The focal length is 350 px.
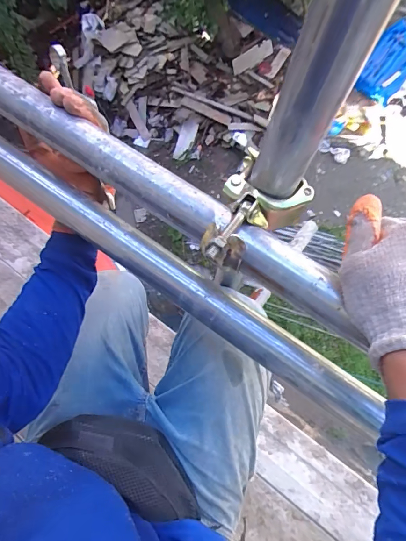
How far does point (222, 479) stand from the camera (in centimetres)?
44.5

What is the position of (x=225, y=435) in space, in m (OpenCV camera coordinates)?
(0.031, 0.228, 0.458)

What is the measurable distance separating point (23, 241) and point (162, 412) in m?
0.812

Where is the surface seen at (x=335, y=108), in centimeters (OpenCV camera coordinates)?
(9.4, -11.4, 28.5)

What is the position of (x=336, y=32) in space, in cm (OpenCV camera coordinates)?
(7.8, -13.7, 24.0)

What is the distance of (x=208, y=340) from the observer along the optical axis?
51.3 centimetres

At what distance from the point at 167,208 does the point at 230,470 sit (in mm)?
350

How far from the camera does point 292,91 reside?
285 millimetres

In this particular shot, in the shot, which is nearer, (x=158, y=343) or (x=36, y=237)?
(x=158, y=343)

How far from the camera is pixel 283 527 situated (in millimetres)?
750

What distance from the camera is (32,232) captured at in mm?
1094

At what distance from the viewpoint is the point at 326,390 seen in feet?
1.177

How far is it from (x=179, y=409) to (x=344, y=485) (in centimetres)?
57.4

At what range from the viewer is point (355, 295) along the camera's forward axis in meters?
0.308

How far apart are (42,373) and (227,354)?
9.86 inches

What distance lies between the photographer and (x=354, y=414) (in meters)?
0.349

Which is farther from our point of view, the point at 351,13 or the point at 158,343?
the point at 158,343

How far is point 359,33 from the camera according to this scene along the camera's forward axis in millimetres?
239

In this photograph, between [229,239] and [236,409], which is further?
[236,409]

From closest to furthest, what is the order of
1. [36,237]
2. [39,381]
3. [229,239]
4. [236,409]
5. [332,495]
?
[229,239] < [39,381] < [236,409] < [332,495] < [36,237]

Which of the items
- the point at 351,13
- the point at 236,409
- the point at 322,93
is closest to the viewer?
the point at 351,13

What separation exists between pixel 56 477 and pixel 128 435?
0.601 feet

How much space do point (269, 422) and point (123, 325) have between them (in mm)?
490
